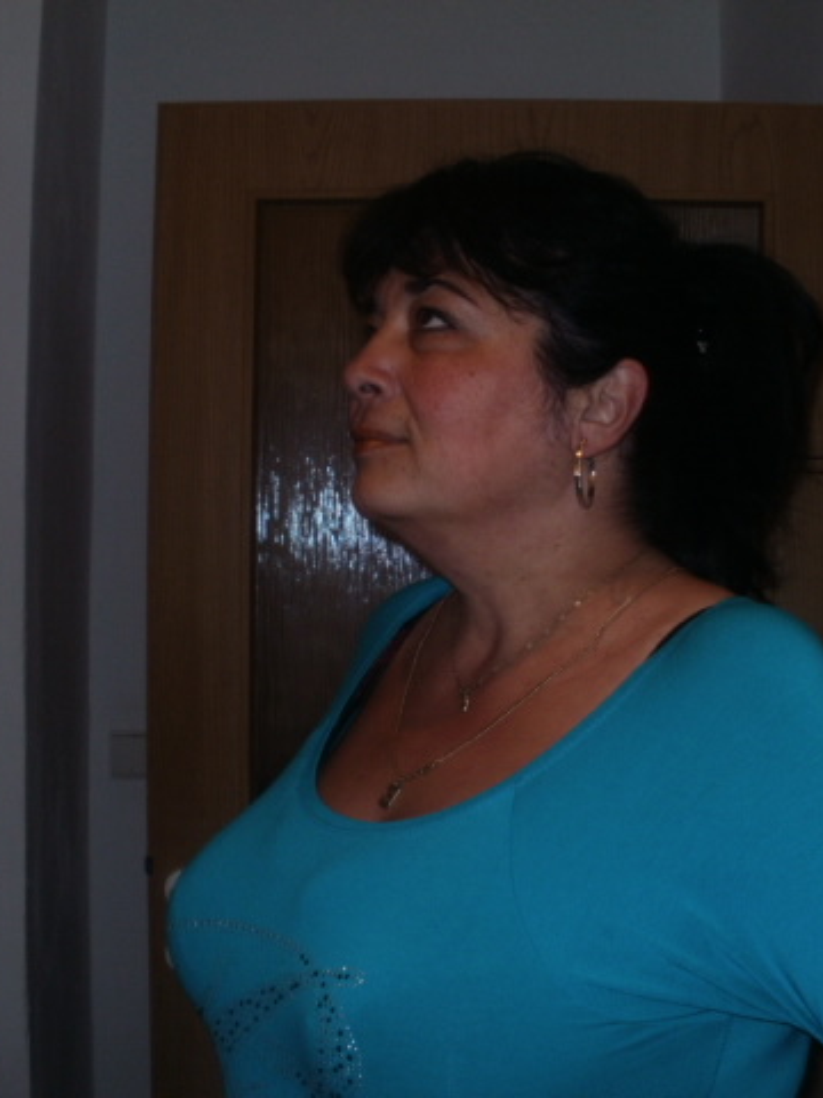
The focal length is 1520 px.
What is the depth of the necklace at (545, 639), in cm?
94.0
